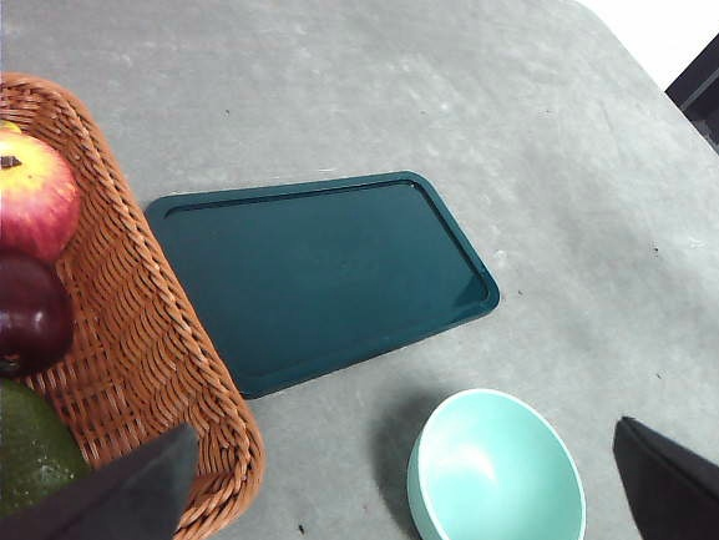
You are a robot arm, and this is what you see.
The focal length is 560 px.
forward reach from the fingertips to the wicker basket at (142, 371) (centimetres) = 18
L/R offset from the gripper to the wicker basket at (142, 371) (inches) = 6 left
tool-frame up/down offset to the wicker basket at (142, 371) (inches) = 3 down
